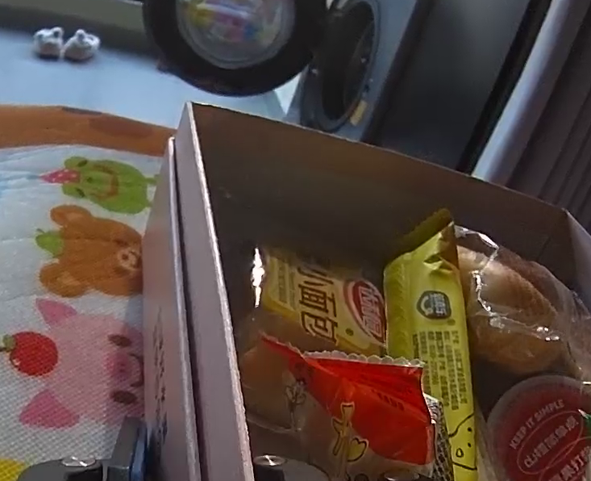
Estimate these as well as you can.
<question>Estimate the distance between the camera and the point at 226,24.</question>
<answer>roughly 1.630 m</answer>
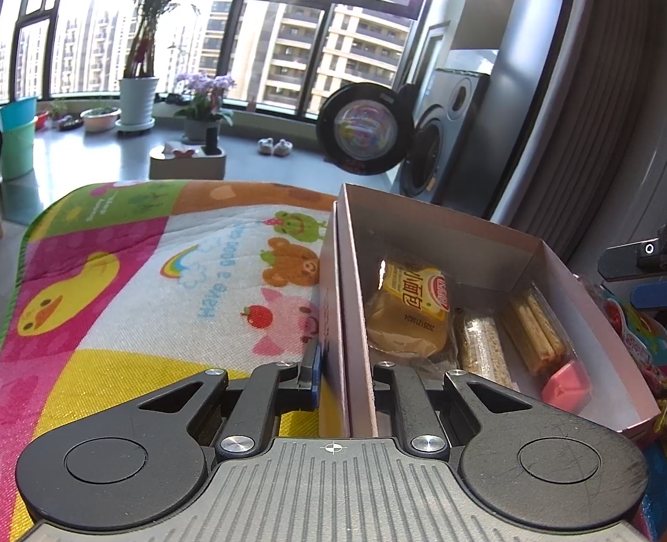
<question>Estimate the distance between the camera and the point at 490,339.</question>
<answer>roughly 0.197 m</answer>
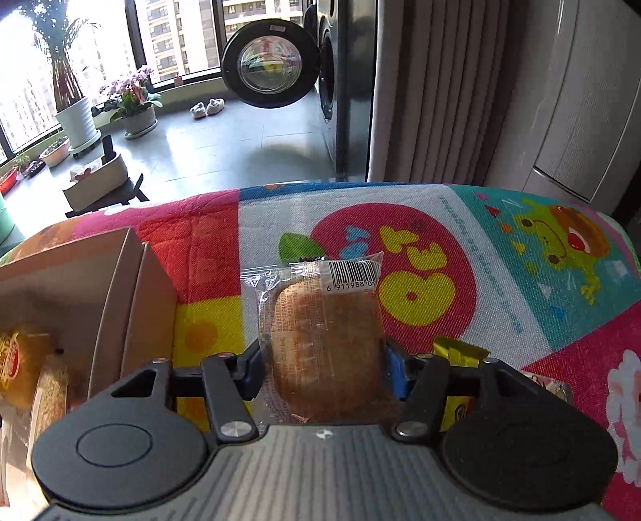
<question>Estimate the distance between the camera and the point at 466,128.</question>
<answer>roughly 0.580 m</answer>
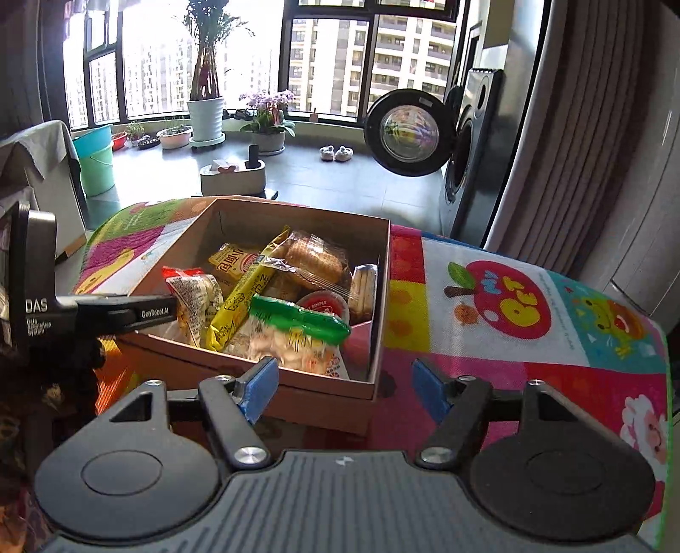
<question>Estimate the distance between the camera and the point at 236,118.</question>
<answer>roughly 2.392 m</answer>
